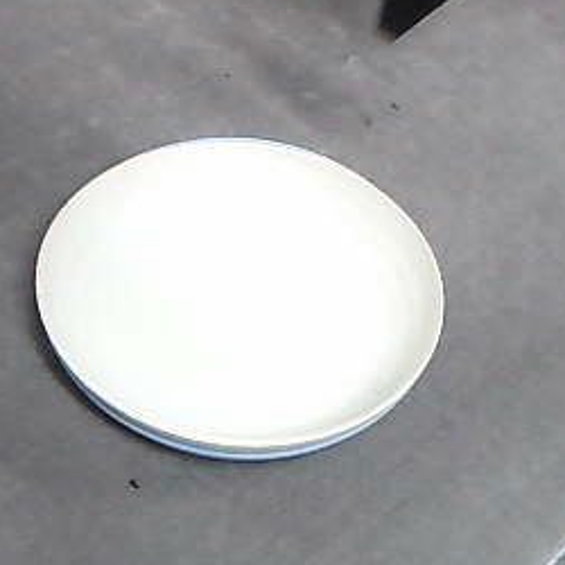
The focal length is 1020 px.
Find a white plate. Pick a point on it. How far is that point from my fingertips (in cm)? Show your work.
Where the fingertips would meet: at (330, 509), depth: about 12.3 cm
White plate: at (242, 301), depth: about 53.3 cm
Ahead = object depth - fingertip depth = 53.3 - 12.3 = 41.0 cm
Right of the fingertips: about -4.2 cm
Down from the fingertips: about -0.9 cm
Straight-line distance = sqrt(ahead^2 + right^2 + down^2) = sqrt(41.0^2 + (-4.2)^2 + (-0.9)^2) = 41.2 cm
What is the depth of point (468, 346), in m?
0.542
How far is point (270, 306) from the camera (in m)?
0.532
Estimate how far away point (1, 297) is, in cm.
52.0
